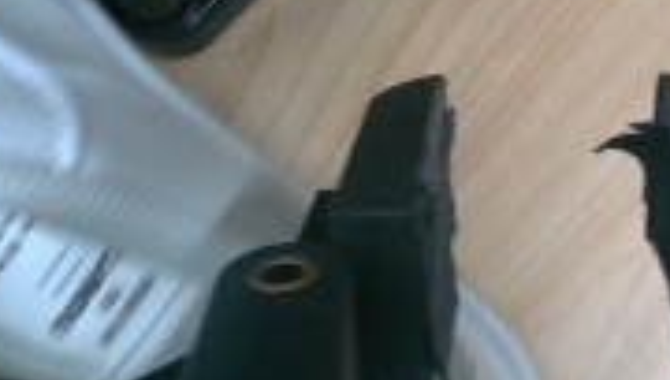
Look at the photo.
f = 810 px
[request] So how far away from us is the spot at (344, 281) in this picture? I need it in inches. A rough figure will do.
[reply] Approx. 3in
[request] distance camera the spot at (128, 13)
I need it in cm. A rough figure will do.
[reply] Approx. 21cm
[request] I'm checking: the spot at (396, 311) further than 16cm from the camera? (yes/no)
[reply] No
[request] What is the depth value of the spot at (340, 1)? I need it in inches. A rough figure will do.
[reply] Approx. 9in
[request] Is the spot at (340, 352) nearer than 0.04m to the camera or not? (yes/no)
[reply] No
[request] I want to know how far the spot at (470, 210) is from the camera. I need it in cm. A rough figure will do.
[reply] Approx. 21cm
